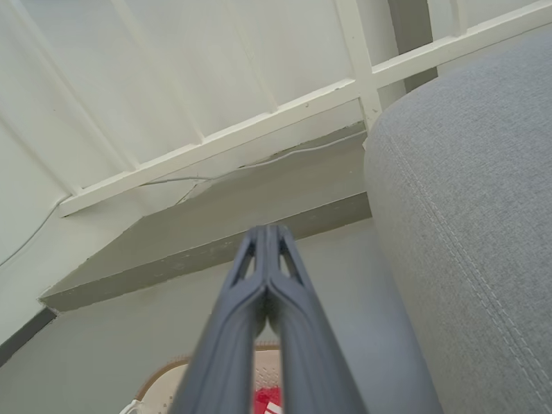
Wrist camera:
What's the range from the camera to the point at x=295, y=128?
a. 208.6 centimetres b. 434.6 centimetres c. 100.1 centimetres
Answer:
c
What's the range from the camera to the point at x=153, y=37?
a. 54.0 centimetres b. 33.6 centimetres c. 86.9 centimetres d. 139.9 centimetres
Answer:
c
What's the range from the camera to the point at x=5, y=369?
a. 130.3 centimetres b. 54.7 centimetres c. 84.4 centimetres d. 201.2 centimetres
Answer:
c
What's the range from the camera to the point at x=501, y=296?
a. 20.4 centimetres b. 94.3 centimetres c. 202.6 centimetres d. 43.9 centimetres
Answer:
a
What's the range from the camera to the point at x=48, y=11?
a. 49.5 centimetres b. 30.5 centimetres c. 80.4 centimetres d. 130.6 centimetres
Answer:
c
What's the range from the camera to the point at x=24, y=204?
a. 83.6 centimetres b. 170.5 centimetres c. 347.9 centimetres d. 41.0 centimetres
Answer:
a
